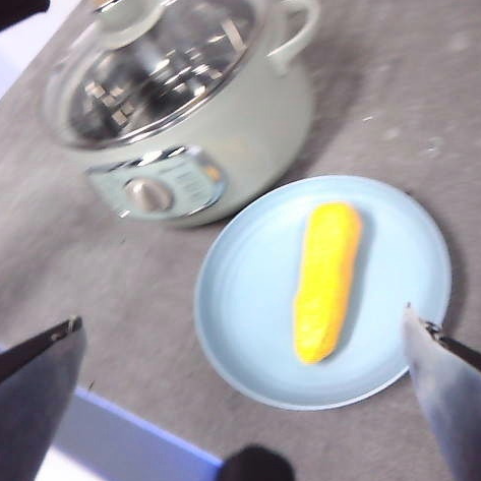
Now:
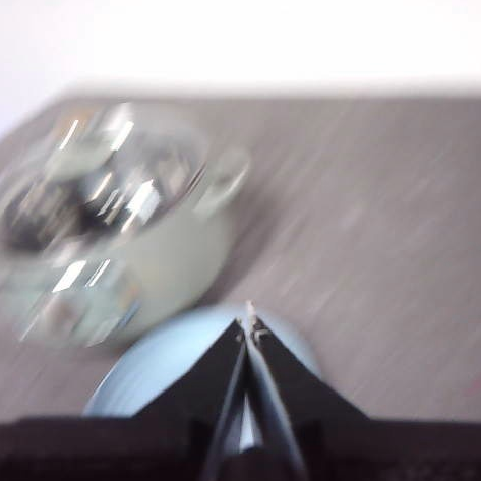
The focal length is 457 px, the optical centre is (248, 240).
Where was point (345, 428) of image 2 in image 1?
on the gripper
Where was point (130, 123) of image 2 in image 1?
out of view
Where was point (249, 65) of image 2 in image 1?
out of view
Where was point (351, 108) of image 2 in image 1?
out of view
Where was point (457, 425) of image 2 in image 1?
on the gripper
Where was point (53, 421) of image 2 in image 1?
on the gripper
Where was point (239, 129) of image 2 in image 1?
out of view
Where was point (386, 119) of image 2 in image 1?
out of view
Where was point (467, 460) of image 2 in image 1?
on the gripper
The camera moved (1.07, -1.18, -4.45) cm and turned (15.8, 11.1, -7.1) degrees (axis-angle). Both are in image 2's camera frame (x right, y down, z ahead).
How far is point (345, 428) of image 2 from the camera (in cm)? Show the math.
Match in image 1: it moves with the camera, so can't triangulate
Estimated depth ≈ 5.7 cm
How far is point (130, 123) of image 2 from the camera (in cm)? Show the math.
Match in image 1: out of view, so can't triangulate
Estimated depth ≈ 54.0 cm
